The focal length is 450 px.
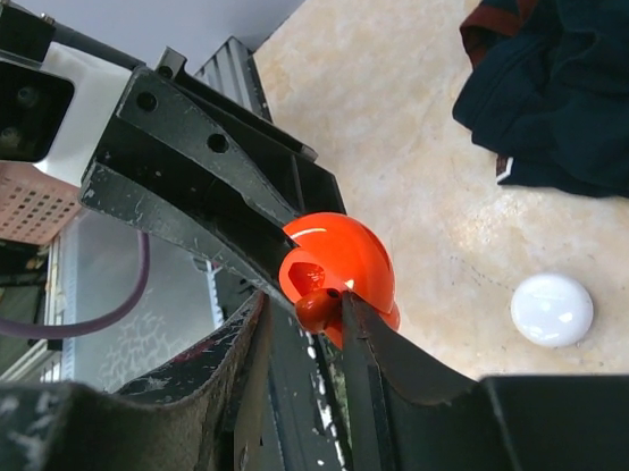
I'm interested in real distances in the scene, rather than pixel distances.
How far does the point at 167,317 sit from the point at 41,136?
0.43 metres

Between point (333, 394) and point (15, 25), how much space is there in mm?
345

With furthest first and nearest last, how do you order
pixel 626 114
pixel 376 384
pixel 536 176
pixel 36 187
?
1. pixel 36 187
2. pixel 536 176
3. pixel 626 114
4. pixel 376 384

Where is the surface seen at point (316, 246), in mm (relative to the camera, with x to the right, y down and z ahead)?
(1, 4, 145)

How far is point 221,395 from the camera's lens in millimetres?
72

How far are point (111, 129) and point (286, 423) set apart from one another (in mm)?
321

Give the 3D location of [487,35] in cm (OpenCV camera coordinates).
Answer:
(14.6, -16.8, 37.1)

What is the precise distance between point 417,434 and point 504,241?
31.5cm

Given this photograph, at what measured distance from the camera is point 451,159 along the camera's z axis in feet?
1.25

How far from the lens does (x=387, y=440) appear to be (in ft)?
0.22

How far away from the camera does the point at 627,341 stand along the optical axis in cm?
26.8

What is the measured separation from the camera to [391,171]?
421 mm

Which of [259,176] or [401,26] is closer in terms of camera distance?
[259,176]

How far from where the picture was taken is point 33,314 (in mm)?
3065

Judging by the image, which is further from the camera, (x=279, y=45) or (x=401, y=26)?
(x=279, y=45)

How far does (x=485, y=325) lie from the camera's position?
32.6 centimetres

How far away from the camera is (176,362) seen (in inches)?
3.44

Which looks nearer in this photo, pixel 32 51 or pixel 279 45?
pixel 32 51

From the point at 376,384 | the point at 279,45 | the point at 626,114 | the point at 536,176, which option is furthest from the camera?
the point at 279,45

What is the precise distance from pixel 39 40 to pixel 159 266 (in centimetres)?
48.5

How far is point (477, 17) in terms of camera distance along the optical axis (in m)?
0.37

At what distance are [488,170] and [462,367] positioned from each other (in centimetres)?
15.6

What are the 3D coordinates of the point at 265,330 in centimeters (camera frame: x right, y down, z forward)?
(-1.4, 2.7, 12.8)
